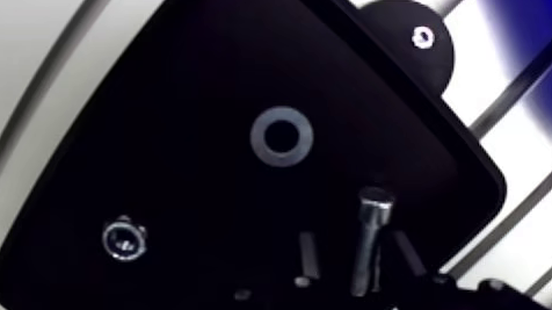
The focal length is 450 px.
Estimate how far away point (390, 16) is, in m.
0.145
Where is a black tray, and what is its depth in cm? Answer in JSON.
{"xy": [169, 137], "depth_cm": 16.4}
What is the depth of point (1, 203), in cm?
18.2
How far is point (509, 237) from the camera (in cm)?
19.7
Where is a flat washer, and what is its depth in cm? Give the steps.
Location: (260, 137)
Edges: (249, 137), (313, 137)
Size in the image = 313 − 249 = 64 px
Actual size ≈ 2.4 cm
Depth = focal length × actual size / size in the image = 450 × 2.4 / 64 = 16.9 cm
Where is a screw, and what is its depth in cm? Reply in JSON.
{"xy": [419, 40], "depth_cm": 14.7}
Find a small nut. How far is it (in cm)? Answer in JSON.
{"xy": [122, 238], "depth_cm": 17.7}
